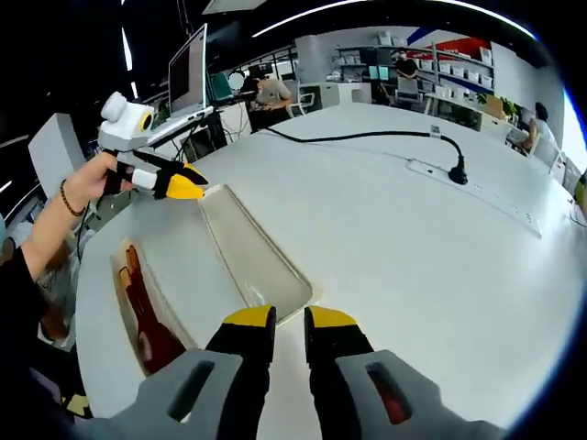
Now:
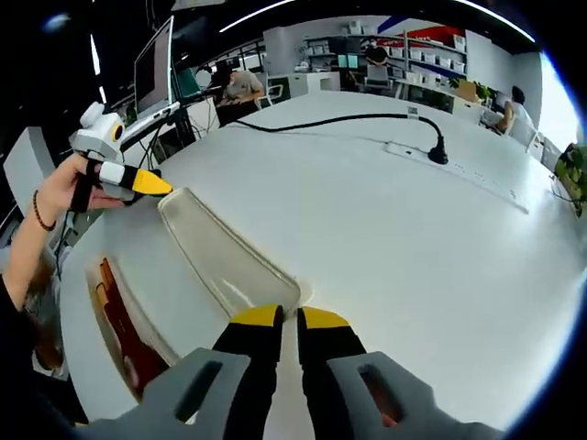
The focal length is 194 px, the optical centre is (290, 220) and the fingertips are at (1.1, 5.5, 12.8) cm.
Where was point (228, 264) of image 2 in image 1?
[253, 262]
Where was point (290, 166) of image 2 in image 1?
[315, 178]
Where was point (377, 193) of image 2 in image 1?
[393, 210]
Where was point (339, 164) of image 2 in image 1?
[361, 179]
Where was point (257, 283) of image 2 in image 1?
[275, 281]
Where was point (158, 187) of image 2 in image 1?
[190, 193]
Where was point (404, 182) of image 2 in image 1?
[421, 201]
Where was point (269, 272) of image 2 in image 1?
[288, 271]
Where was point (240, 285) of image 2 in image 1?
[261, 282]
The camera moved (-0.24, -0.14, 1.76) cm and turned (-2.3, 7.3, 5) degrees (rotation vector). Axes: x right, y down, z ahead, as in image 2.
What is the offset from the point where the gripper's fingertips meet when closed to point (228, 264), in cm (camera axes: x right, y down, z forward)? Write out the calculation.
Match in image 1: (253, 262)
Lens distortion: small
With the camera's turn undone = (253, 262) rotated by (2.3, -7.3, -5) degrees = (231, 259)
Parallax in y = 259 − 264 = -5 px, too small to triangulate
Depth by eye ≈ 15.9 cm
Right of the camera ≈ -5.4 cm
Down from the camera ≈ 3.9 cm
From the fingertips = (right, down, depth) − fingertips = (-5.4, 3.9, 15.9) − (1.1, 5.5, 12.8) = (-6.5, -1.6, 3.1) cm
Would closing now pinch that exact spot? no
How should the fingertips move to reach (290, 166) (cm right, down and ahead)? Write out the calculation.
Match in image 1: (315, 178)
Lens distortion: small
With the camera's turn undone = (315, 178) rotated by (2.3, -7.3, -5) degrees = (286, 169)
Parallax in x = 286 − 290 = -4 px, too small to triangulate
Depth by eye ≈ 26.3 cm
Right of the camera ≈ -0.1 cm
Down from the camera ≈ -7.5 cm
From the fingertips = (right, down, depth) − fingertips = (-0.1, -7.5, 26.3) − (1.1, 5.5, 12.8) = (-1.2, -13.0, 13.5) cm
Would closing now pinch that exact spot? no
